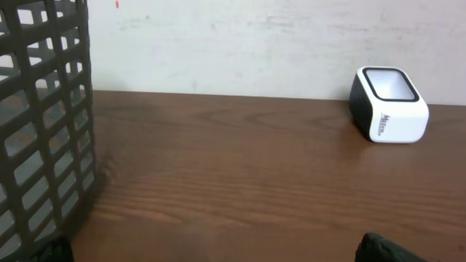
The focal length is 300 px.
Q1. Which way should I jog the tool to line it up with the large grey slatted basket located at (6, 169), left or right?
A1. left

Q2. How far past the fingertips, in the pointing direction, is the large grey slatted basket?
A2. 8.9 centimeters

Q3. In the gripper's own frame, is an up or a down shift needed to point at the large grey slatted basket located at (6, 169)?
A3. down

